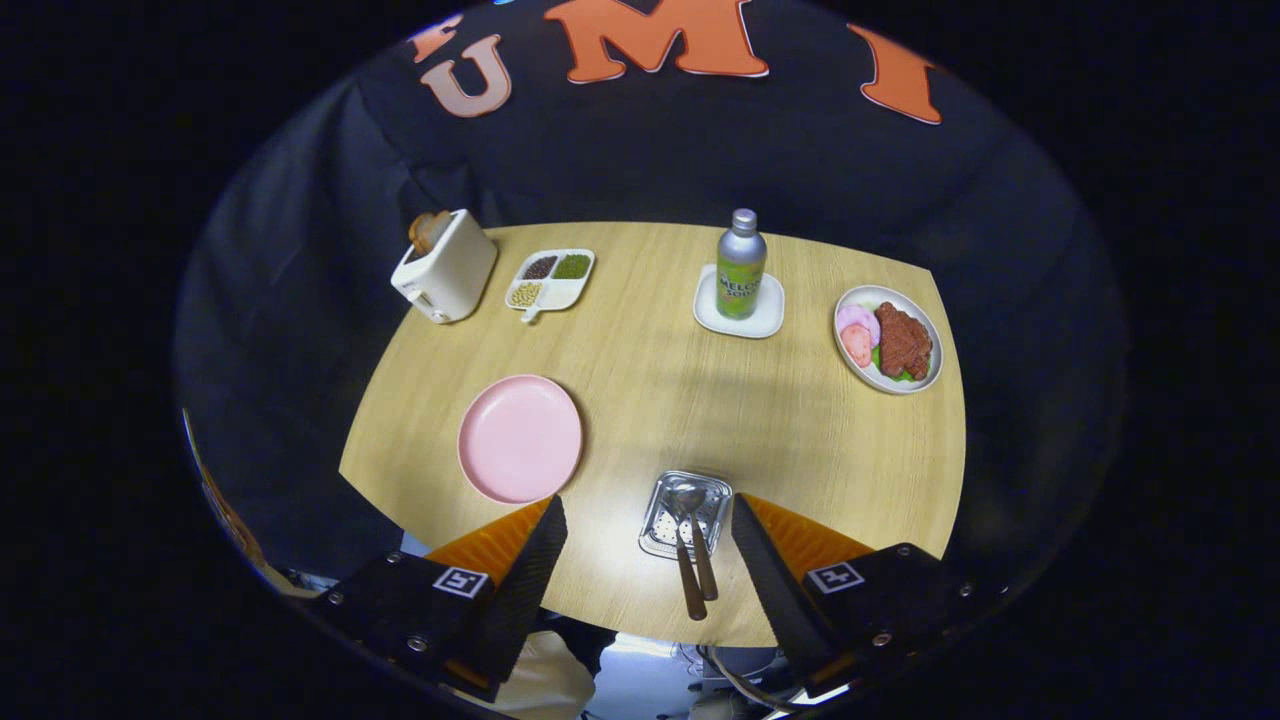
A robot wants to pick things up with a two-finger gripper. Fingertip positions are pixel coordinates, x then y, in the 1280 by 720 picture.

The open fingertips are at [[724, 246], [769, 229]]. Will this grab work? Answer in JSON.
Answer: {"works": true}

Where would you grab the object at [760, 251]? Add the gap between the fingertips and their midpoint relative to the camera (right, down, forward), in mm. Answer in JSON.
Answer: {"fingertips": [[719, 220], [770, 251]], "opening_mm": 80, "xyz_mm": [105, -176, 319]}

